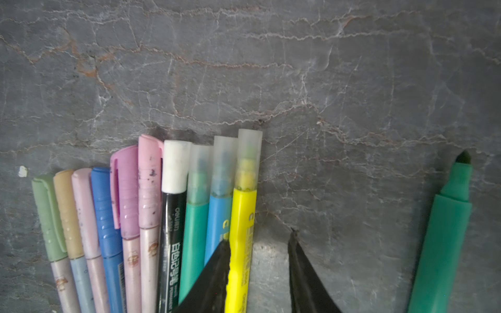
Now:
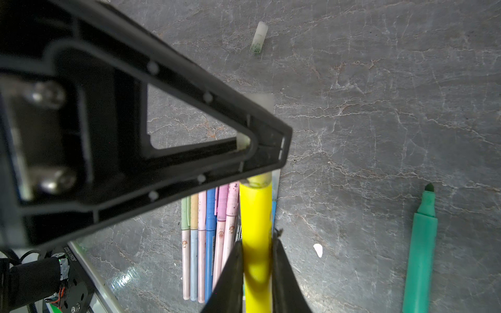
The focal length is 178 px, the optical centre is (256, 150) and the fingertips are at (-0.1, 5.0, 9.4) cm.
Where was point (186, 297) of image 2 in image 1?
out of view
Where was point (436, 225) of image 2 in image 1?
[469, 212]
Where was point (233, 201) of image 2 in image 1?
[150, 202]
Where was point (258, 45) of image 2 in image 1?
out of view
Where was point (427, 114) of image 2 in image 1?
[473, 40]
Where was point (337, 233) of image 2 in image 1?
[327, 233]
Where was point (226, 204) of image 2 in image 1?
[137, 209]
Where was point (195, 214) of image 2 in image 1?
[75, 231]
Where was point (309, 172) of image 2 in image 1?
[285, 140]
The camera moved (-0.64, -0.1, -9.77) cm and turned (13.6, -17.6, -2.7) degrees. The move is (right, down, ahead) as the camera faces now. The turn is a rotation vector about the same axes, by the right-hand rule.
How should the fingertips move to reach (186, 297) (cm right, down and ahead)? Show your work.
Same point in image 1: out of view, so can't triangulate
Depth by eye ≈ 22.8 cm
Right of the camera ≈ -9.1 cm
Down from the camera ≈ 17.7 cm
From the fingertips = (right, down, depth) − fingertips = (-9.1, 17.7, 22.8) − (-0.1, 5.0, 9.4) = (-9.0, 12.7, 13.4) cm
If I closed now, would that point be between the fingertips? no
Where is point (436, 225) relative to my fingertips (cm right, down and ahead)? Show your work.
Same point in image 1: (469, 212)
Lens distortion: small
Without the rotation = (469, 212) rotated by (-13.6, 17.6, 2.7) degrees = (774, 367)
Parallax in x = 774 − 436 = 338 px
Pixels from centre = 774 − 256 = 518 px
Depth = (focal length × move right − pixels from centre × move ahead) ÷ parallax = (178 × (-0.64) − 518 × (-9.77)) ÷ 338 = (-113.92 − (-5060.86)) ÷ 338 = 4946.94 ÷ 338 = 14.6 cm
Right of the camera ≈ 14.8 cm
Down from the camera ≈ 5.8 cm
From the fingertips = (right, down, depth) − fingertips = (14.8, 5.8, 14.6) − (-0.1, 5.0, 9.4) = (14.9, 0.8, 5.2) cm
If I closed now, would that point be between the fingertips? no
